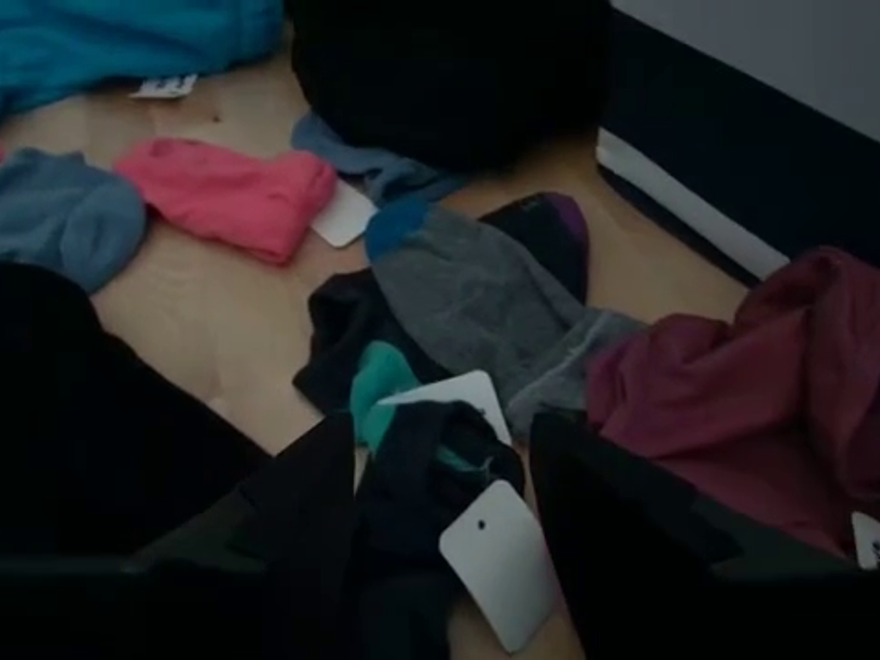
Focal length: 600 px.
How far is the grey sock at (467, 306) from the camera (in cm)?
27.8
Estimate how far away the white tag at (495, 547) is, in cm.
21.6
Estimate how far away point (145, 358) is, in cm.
28.6
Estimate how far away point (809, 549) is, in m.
0.061
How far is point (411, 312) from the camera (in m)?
0.273
